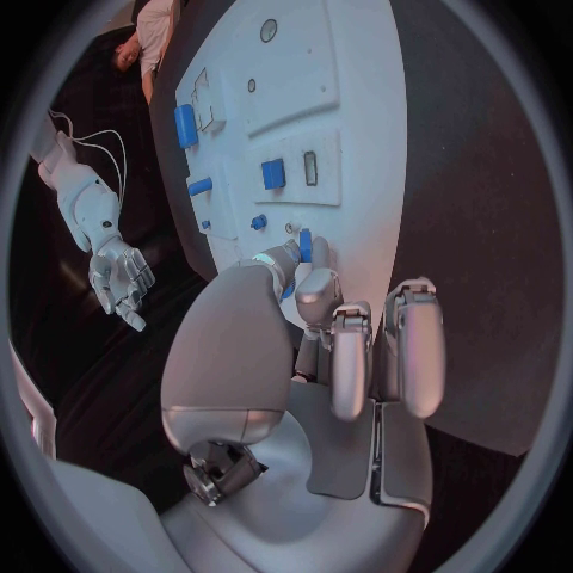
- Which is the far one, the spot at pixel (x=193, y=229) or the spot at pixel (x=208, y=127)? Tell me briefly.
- The farther one is the spot at pixel (x=193, y=229).
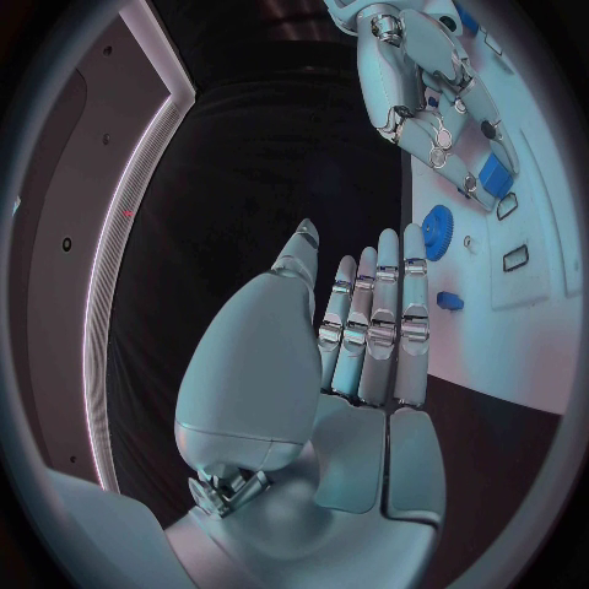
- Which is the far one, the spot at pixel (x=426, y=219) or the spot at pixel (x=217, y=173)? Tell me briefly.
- The farther one is the spot at pixel (x=217, y=173).
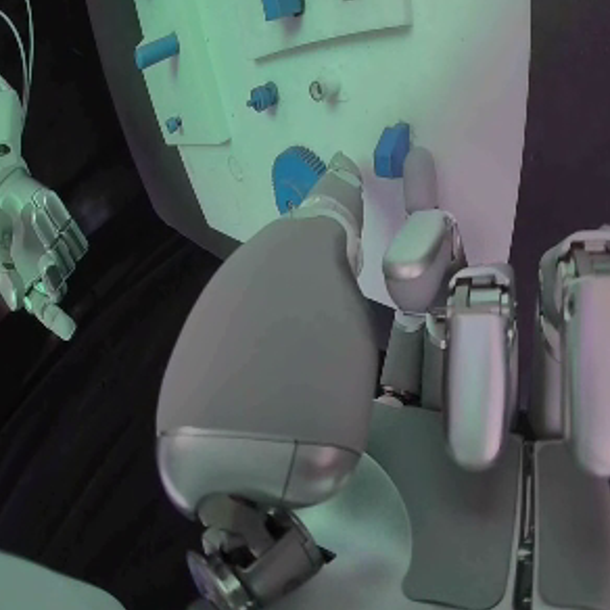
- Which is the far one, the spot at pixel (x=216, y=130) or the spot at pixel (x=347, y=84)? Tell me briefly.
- The farther one is the spot at pixel (x=216, y=130).
